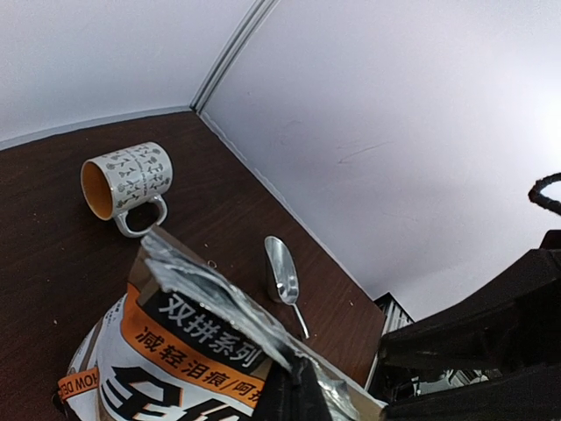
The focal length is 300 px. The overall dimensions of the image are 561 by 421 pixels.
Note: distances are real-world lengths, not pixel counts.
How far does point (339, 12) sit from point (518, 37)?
1.239 ft

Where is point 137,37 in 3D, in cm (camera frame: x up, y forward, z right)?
(32.4, 41.1, -26.9)

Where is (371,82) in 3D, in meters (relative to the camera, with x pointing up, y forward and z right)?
(0.283, 0.552, 0.173)

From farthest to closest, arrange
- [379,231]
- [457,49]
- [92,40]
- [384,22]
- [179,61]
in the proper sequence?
1. [379,231]
2. [179,61]
3. [384,22]
4. [457,49]
5. [92,40]

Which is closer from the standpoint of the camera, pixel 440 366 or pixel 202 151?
pixel 440 366

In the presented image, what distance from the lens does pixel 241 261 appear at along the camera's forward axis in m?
0.495

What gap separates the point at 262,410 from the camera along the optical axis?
63 mm

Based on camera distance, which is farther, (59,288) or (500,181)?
(500,181)

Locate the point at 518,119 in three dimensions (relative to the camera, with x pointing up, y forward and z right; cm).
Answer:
(19.9, 44.4, 46.1)

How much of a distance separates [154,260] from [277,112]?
642mm

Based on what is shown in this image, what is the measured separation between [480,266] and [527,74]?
0.436 m

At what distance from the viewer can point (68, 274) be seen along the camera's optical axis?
0.295 metres

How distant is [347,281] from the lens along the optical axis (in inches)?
25.44

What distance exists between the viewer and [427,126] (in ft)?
1.764

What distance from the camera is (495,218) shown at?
1.757 feet

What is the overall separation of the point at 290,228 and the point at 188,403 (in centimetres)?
53.4

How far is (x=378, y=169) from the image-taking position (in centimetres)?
61.6

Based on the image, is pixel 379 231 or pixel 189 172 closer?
pixel 189 172

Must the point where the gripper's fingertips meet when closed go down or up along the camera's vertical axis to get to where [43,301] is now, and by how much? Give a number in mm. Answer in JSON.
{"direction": "down", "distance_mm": 43}

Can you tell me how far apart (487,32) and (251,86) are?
0.547m

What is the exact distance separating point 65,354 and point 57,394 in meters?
0.047

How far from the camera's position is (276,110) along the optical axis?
2.169 feet

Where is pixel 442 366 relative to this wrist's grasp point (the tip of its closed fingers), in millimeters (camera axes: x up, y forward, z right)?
(-13, 16, 68)

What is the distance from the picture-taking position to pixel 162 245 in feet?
0.272

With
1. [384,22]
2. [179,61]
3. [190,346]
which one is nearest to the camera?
[190,346]

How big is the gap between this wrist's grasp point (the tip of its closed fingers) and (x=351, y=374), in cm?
46.2

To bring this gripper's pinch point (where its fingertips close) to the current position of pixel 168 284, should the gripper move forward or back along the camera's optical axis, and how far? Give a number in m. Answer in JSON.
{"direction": "back", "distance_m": 0.018}
